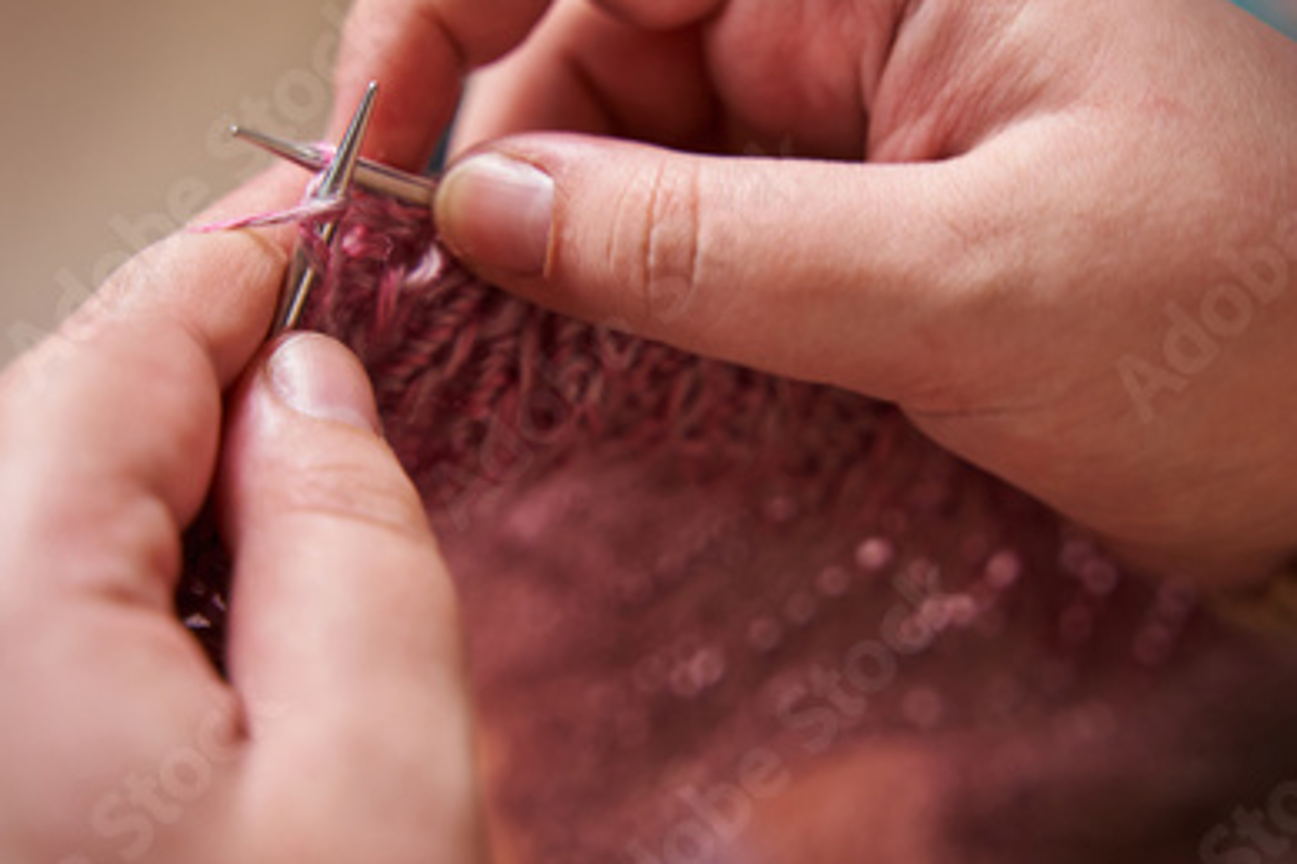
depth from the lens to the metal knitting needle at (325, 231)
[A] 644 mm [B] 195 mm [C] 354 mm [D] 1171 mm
[B]
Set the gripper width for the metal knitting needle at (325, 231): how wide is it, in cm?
0.5 cm
